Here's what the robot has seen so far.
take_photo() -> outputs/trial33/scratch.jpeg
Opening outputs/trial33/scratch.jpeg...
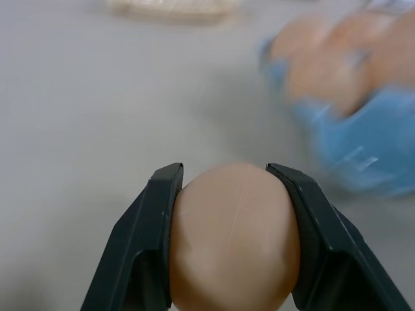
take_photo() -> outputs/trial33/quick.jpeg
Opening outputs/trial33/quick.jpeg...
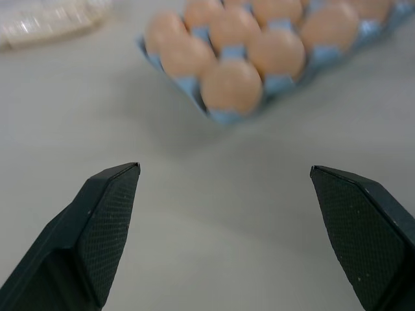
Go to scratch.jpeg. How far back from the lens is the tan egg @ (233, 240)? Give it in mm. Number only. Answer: 65
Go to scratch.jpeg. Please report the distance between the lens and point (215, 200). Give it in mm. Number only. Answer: 73
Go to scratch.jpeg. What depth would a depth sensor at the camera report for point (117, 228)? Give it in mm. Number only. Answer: 63
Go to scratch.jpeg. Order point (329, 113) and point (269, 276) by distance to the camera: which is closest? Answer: point (269, 276)
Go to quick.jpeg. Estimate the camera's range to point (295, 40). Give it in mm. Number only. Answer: 198
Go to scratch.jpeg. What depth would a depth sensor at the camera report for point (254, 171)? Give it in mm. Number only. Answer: 81
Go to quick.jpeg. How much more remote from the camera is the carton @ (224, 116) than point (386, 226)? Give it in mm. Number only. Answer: 131
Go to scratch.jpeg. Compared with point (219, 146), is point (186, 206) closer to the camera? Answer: Yes
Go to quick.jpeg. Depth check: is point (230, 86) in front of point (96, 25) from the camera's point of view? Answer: Yes
